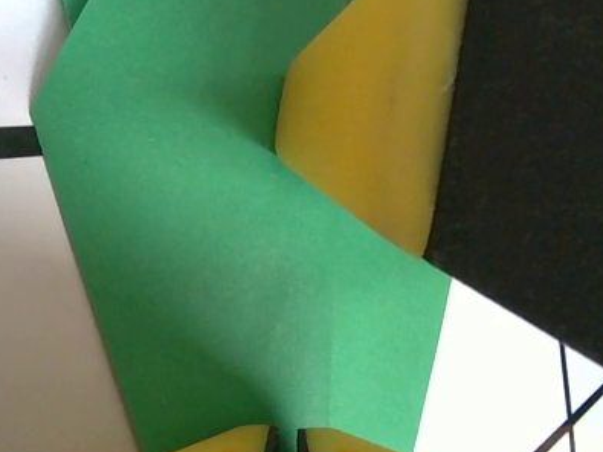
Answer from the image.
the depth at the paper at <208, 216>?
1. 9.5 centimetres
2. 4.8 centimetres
1
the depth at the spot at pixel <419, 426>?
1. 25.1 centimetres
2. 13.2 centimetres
2
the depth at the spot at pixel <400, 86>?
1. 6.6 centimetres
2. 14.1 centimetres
1
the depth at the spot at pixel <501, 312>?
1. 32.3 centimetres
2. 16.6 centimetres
2
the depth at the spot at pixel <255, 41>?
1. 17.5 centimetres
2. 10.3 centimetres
2
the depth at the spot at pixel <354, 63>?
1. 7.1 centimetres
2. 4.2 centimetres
1
